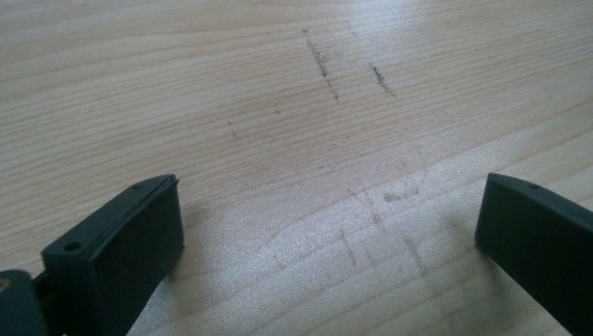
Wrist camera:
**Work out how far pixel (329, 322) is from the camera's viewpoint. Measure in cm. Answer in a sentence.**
The distance from the camera to pixel (329, 322) is 9 cm.

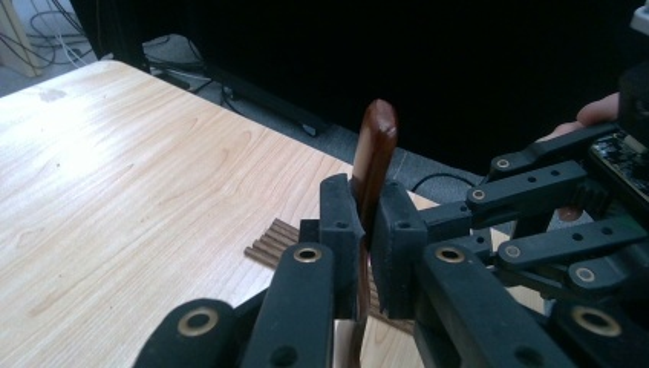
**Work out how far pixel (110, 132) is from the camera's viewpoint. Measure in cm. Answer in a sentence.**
The distance from the camera to pixel (110, 132) is 36 cm.

